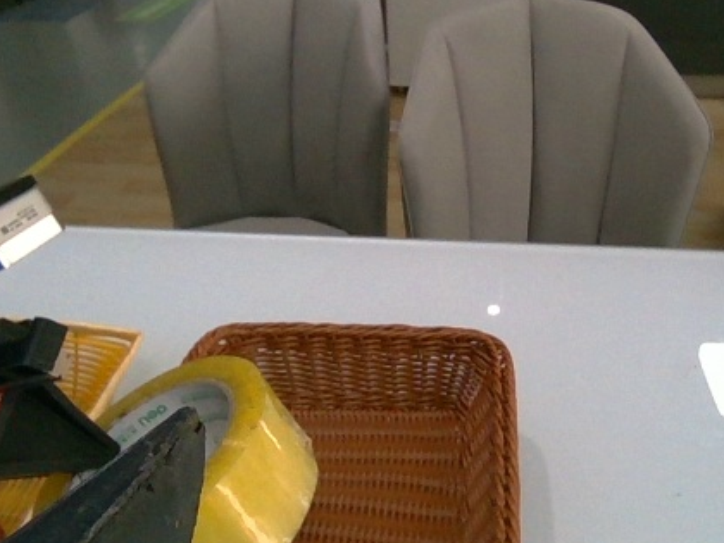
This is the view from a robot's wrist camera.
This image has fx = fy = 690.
Q1. What depth does the camera see pixel (152,519) at (mm)?
A1. Approximately 86 mm.

Q2. Pixel (424,288) vs pixel (461,137): is the first one farther from the camera? True or false?
A2. False.

Q3. Estimate how far from the lens pixel (702,274) is. Report lengths in mm.
A3. Approximately 732 mm.

Q4. From the camera, how far is pixel (457,40) (mm)?
A4. Approximately 1000 mm.

